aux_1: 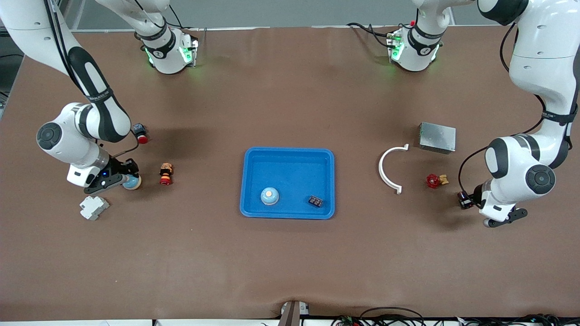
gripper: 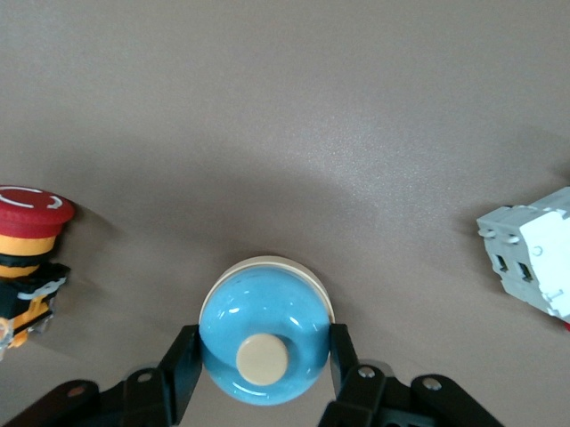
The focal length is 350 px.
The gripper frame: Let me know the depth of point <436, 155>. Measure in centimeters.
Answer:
~16.8 cm.
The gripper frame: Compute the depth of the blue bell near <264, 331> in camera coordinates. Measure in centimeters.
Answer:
~12.9 cm.
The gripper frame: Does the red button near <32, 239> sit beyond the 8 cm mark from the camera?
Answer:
Yes.
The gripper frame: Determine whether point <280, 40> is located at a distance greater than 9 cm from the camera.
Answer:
Yes.
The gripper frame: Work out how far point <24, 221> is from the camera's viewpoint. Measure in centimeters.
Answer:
~14.8 cm.
